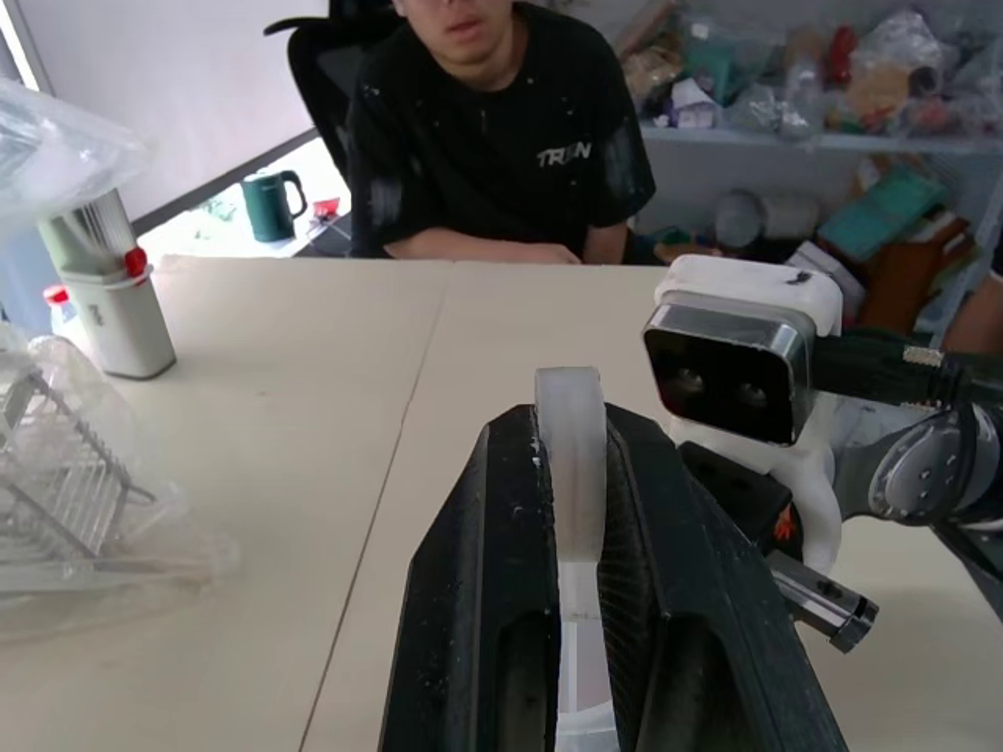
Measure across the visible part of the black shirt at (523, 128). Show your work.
Real size ≈ 43.9 cm
Endpoints: (349, 130), (638, 128)
Apparent size = √((638 - 349)² + (130 - 128)²) = 289 px
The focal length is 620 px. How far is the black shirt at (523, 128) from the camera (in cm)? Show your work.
Depth = focal length · real size / apparent size = 620 · 43.9 / 289 = 94.2 cm
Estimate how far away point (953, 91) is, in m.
1.40
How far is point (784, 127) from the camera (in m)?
1.48
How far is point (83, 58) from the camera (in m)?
0.92
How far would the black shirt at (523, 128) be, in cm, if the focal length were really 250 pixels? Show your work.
Depth = focal length · real size / apparent size = 250 · 43.9 / 289 = 38.0 cm
